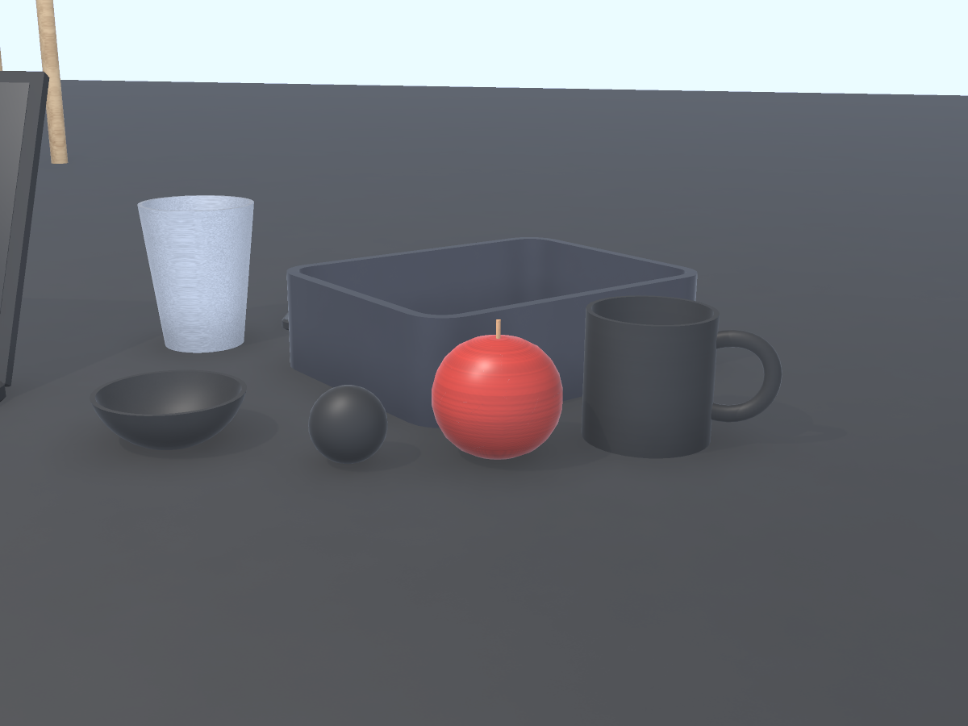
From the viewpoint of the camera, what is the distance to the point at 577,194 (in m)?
1.667

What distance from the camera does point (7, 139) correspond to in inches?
29.24

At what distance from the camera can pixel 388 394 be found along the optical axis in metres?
0.691

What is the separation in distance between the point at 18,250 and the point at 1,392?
0.094 meters

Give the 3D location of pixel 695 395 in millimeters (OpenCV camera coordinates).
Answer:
(117, 18, 622)

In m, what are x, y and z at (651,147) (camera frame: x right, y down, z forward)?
(0.358, -0.462, 2.407)

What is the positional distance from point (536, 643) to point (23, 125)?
1.713 ft

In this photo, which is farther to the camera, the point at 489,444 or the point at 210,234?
the point at 210,234

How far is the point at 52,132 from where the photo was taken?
1.972 metres

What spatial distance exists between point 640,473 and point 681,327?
8.1cm

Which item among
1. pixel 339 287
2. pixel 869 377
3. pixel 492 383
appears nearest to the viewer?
pixel 492 383

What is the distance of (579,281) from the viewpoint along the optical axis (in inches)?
34.74

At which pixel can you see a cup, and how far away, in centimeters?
(199, 268), 79.8 centimeters

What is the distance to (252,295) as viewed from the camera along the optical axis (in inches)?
39.49

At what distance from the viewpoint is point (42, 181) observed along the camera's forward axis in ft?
5.757

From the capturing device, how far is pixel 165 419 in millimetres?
601

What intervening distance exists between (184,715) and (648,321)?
0.384m

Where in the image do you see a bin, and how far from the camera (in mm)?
(452, 284), 875 mm

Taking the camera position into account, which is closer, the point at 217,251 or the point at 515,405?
the point at 515,405
